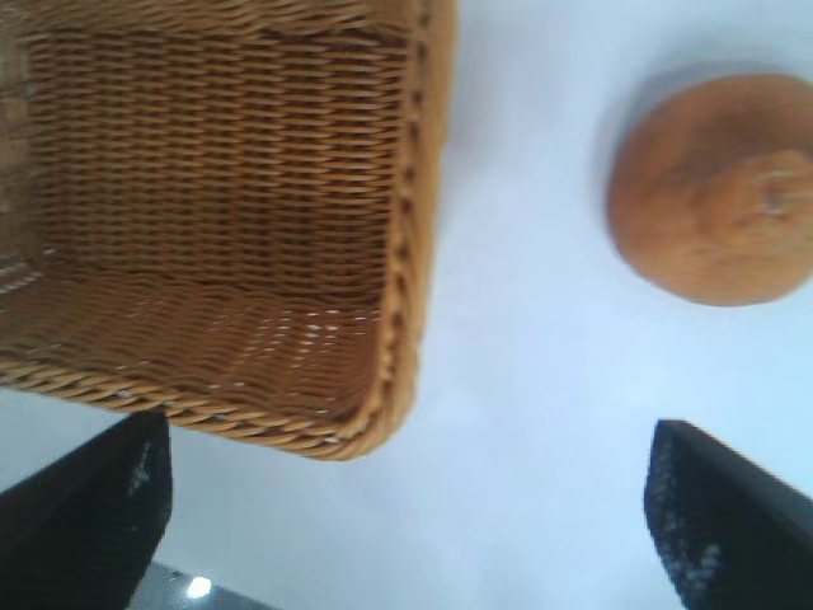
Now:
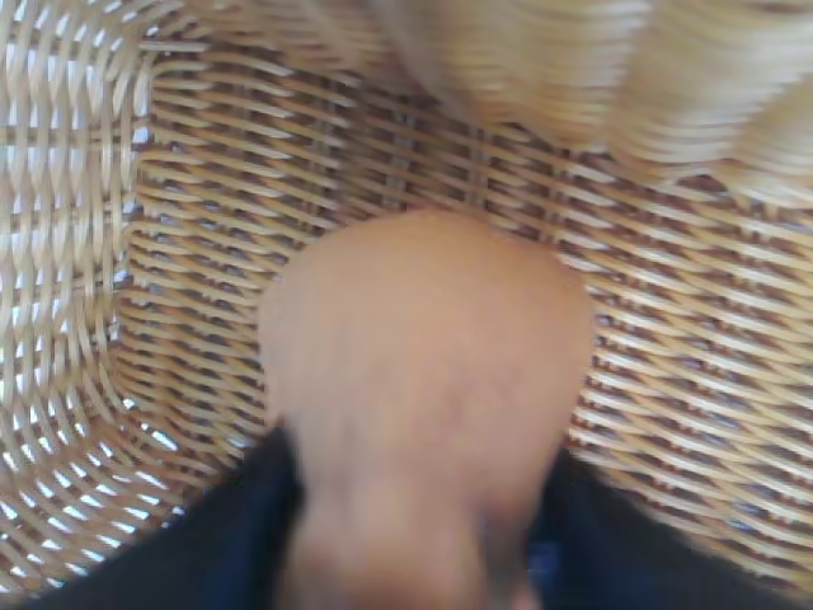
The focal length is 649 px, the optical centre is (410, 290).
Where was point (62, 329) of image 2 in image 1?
[3, 207]
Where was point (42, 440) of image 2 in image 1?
[1, 269]
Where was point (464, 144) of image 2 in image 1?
[168, 52]
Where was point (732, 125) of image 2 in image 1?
out of view
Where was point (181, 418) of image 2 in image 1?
[74, 247]
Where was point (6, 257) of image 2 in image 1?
out of view
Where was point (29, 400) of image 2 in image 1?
out of view
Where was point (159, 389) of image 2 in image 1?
[60, 234]
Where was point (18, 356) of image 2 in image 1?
out of view
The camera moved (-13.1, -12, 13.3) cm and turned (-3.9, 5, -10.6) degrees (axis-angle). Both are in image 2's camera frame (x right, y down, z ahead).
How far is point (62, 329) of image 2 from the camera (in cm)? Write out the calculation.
Match in image 1: (3, 207)
Lens distortion: small
Corrected for the turn = (3, 207) rotated by (3.9, -5, 10.6) degrees = (-59, 70)
Shift in y = 70 - 329 = -259 px
Pixels from centre = 70 - 290 = -220 px
Depth = (focal length * move down - pixels from centre * move ahead) / shift = (649 * (-12) - (-220) * 13.3) / (-259) = (-7788 - (-2926)) / (-259) = -4862 / (-259) = 18.8 cm
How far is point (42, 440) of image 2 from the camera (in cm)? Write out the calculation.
Match in image 1: (1, 269)
Lens distortion: small
Corrected for the turn = (1, 269) rotated by (3.9, -5, 10.6) degrees = (-71, 136)
Shift in y = 136 - 440 = -304 px
Pixels from centre = 136 - 290 = -154 px
Depth = (focal length * move down - pixels from centre * move ahead) / shift = (649 * (-12) - (-154) * 13.3) / (-304) = (-7788 - (-2048.2)) / (-304) = -5739.8 / (-304) = 18.9 cm
